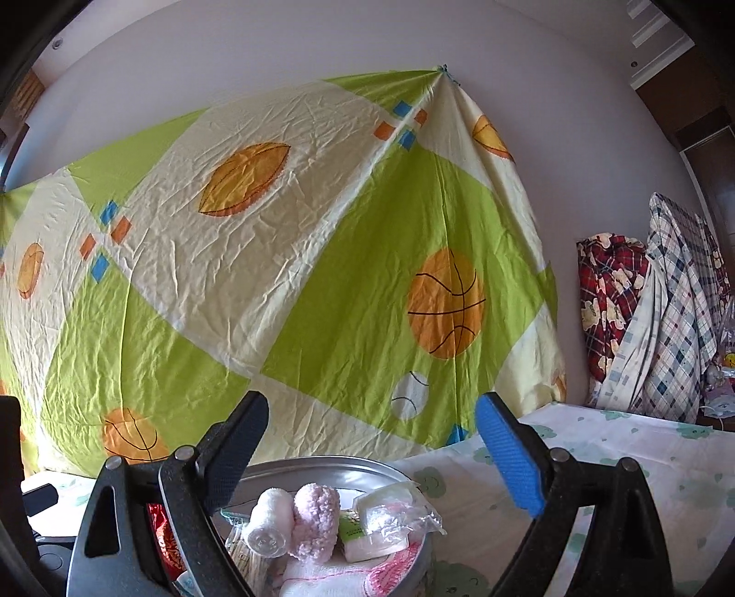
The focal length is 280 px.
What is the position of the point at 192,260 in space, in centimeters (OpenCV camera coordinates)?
(-25.2, -7.9, 33.6)

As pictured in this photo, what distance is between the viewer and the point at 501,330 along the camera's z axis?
0.431m

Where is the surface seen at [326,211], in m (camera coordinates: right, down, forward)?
(-0.064, -0.152, 0.387)

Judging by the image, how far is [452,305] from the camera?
424mm

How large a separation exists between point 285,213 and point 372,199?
13.1cm

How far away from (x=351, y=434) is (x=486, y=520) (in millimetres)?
235

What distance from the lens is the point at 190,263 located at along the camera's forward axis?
33.6 cm

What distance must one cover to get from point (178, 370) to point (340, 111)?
1.637ft

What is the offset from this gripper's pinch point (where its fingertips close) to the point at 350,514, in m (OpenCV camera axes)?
(-0.019, 0.137, 0.073)

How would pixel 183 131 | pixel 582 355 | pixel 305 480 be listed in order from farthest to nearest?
pixel 582 355 > pixel 183 131 > pixel 305 480

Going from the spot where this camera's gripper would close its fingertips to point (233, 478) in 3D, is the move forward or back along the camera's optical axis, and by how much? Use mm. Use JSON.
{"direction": "back", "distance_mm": 55}

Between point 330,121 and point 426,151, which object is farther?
point 426,151

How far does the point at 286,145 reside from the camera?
38.0 centimetres

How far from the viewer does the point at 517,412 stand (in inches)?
17.02

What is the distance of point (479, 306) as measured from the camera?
1.402ft

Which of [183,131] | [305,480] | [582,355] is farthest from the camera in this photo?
[582,355]

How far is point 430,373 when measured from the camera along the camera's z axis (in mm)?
408

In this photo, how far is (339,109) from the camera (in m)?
0.407

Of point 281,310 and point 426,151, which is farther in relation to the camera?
point 426,151

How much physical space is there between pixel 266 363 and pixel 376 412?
172 millimetres

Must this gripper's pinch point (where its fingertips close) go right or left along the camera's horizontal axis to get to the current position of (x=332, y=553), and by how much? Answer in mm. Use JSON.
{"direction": "left", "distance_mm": 29}

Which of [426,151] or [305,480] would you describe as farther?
[426,151]

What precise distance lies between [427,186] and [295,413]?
417 mm

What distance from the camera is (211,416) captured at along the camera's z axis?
0.340 m

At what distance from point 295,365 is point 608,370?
23.61 inches

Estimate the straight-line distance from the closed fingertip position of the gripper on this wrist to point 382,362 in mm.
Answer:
278

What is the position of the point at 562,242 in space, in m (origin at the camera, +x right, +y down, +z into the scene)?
(0.419, -0.162, 0.499)
